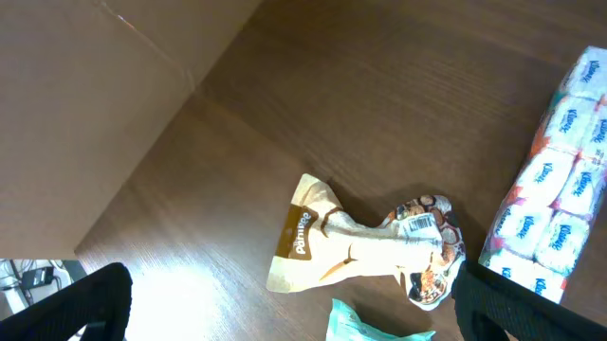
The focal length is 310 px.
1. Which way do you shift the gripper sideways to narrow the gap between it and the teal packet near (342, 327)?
Right
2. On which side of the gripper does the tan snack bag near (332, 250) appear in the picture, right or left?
Right
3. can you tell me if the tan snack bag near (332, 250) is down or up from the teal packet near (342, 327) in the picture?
Up
